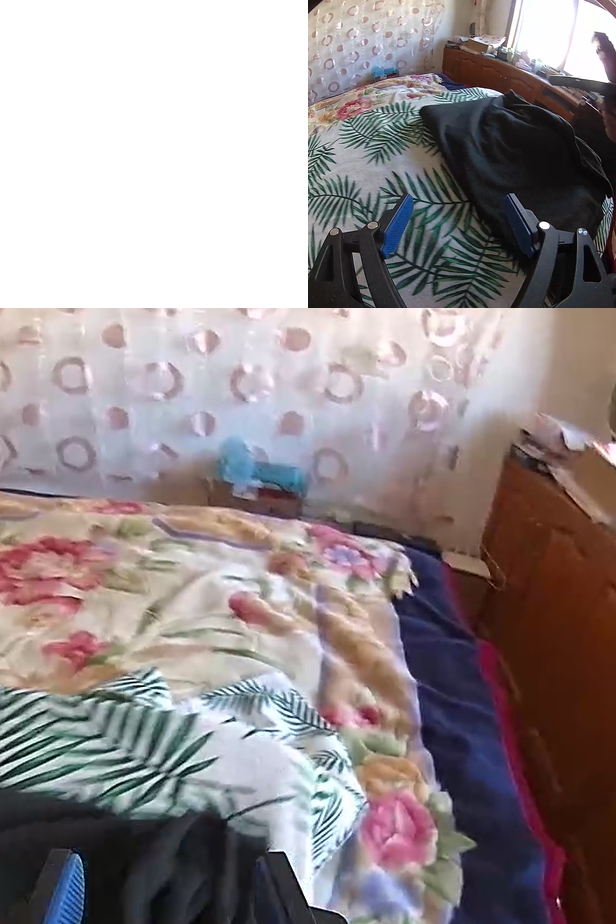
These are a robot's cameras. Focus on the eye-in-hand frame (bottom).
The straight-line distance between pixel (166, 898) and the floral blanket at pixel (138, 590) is 31 inches.
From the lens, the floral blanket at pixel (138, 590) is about 36 inches away.
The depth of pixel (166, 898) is 8 inches.
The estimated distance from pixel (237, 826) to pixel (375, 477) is 67 inches.
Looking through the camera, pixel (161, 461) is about 71 inches away.
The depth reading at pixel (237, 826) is 11 inches.
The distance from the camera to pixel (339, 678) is 33 inches.
